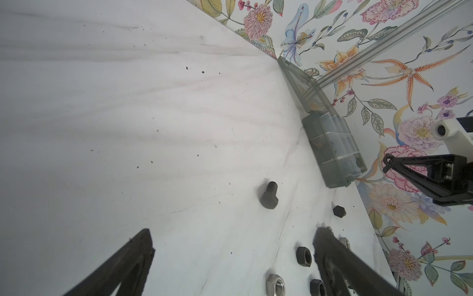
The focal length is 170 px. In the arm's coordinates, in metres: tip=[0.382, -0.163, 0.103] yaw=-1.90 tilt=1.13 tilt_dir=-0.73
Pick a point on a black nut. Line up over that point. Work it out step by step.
Black nut: pixel (303, 253)
Where the gripper would land: (169, 242)
Offset right in the picture ≈ 0.213 m
Offset up in the picture ≈ -0.013 m
Picture right, in the arm's axes = (cos(yaw), sin(yaw)) = (cos(-1.90), sin(-1.90)) = (-0.323, -0.946)
Picture up, in the arm's axes = (-sin(yaw), cos(yaw)) = (0.946, -0.323)
Move = offset right × picture right + offset up × picture up = 0.213 × (-0.323, -0.946) + (-0.013) × (0.946, -0.323) = (-0.081, -0.197) m
Goal = tip + move = (0.382, -0.163) + (-0.081, -0.197) = (0.301, -0.360) m
Length of the move = √((-0.081)² + (-0.197)²) = 0.213 m
Lined up already (within 0.02 m)? 0.213 ≥ 0.02, so no
